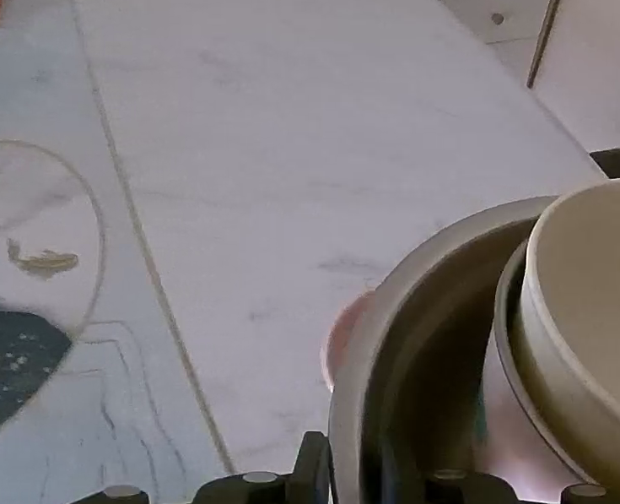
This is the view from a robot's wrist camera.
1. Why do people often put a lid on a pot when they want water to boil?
A lid keeps heat and steam in, so the water boils sooner.
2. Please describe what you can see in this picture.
I see a pale marble-patterned surface with blue, gold-lined designs on the left, and on the right a large grey round container with lighter round containers inside it and something pink peeking out from behind, with dark gripper parts along the bottom edge.
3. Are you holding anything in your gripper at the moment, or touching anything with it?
I can't see anything held in my gripper, though its dark fingers are close to the large grey container and may be touching it.
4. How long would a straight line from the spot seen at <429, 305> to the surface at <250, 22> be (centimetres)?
42.0 centimeters
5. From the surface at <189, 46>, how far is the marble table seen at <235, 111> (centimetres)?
9.7 centimeters
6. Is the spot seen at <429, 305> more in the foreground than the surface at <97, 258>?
Yes
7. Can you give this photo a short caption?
Round containers nested together on a marble-patterned surface, seen from a gripper's camera.
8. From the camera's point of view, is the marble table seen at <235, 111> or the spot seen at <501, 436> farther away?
The marble table
